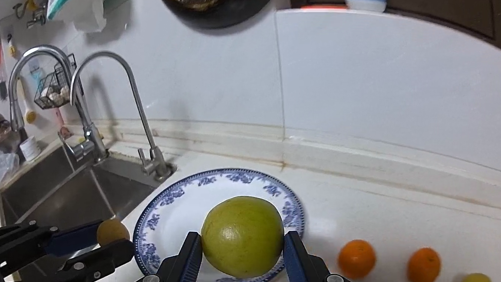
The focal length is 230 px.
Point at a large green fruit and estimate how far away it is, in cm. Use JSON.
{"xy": [242, 233], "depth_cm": 10.5}
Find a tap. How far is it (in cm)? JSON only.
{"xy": [157, 165], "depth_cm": 41.7}
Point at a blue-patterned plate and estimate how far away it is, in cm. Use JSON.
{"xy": [180, 208], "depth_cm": 32.2}
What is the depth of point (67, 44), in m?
0.51
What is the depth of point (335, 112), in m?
0.31
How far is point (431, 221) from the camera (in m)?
0.23
